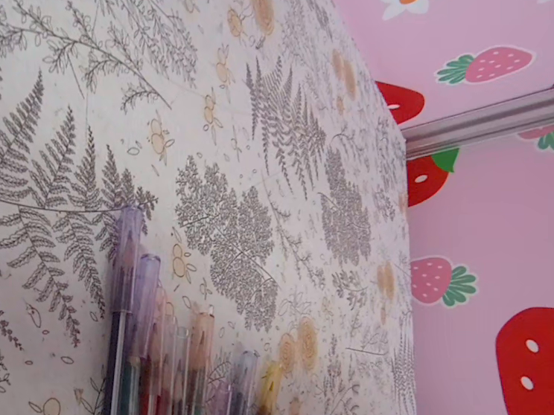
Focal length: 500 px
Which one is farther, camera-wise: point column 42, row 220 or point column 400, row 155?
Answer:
point column 400, row 155
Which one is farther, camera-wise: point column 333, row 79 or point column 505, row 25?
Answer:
point column 505, row 25
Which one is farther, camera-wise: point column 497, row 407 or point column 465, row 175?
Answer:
point column 465, row 175
